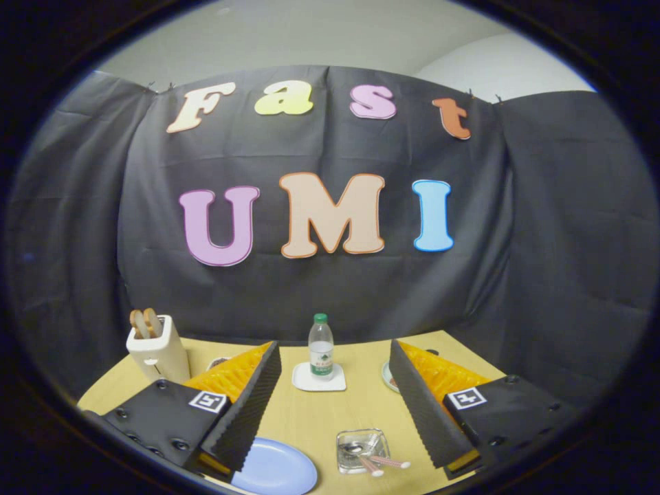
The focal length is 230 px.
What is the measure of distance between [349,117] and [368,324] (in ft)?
2.887

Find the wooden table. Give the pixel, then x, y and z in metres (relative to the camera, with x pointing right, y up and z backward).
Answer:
(306,412), at (-0.057, -0.416, -0.365)

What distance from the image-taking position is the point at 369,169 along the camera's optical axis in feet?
2.391

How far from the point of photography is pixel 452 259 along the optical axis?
0.756 meters

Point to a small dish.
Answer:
(387, 377)

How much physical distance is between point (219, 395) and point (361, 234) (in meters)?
0.699

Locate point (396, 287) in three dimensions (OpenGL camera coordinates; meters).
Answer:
(0.233, -0.162, -0.759)

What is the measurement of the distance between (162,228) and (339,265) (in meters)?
0.677

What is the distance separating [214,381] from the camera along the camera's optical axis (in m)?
0.080

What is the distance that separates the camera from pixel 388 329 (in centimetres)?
75.8

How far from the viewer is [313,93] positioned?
688 millimetres

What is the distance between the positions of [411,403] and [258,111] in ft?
3.199

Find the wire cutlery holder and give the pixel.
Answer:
(361, 448)

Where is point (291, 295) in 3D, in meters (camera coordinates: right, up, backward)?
(-0.130, -0.186, -0.736)

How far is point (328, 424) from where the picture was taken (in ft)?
1.071

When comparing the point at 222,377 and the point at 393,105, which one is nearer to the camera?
the point at 222,377

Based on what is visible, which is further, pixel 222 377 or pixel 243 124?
pixel 243 124

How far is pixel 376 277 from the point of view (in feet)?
2.463

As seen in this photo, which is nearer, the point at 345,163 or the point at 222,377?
the point at 222,377

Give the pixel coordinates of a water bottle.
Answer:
(320,348)

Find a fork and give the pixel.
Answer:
(394, 463)

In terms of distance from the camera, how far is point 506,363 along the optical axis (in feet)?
2.067

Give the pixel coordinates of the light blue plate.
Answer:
[276,471]
